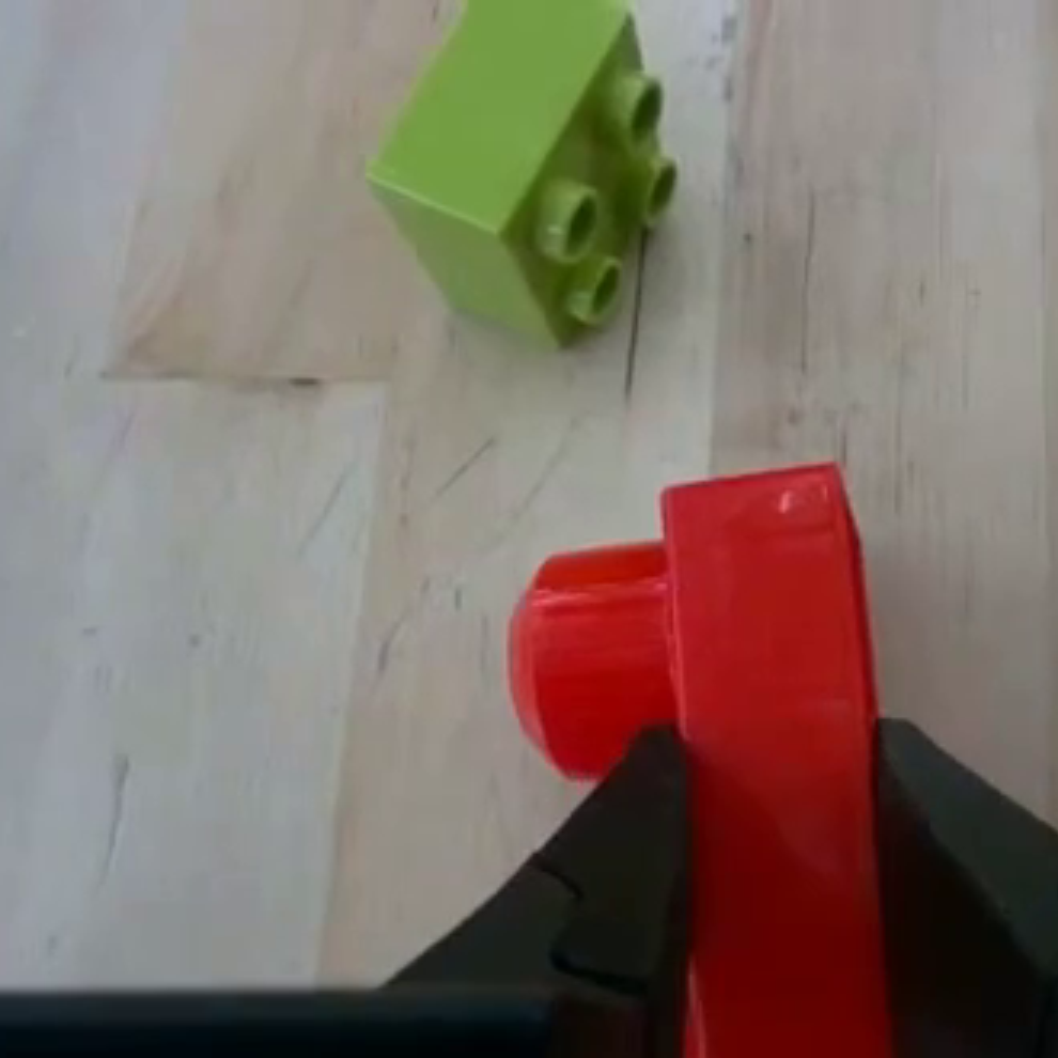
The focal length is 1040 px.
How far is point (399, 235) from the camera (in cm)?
12.8
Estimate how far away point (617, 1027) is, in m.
0.05
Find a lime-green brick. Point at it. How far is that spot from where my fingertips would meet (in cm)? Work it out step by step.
Where the fingertips would meet: pixel (778, 769), depth ≈ 11.0 cm
Lime-green brick: pixel (520, 174), depth ≈ 10.7 cm
Ahead = object depth - fingertip depth = 10.7 - 11.0 = -0.3 cm
Right of the fingertips ≈ -2.7 cm
Down from the fingertips ≈ -6.2 cm
Straight-line distance = √(ahead² + right² + down²) = √((-0.3)² + (-2.7)² + (-6.2)²) = 6.8 cm
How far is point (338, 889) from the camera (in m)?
0.12
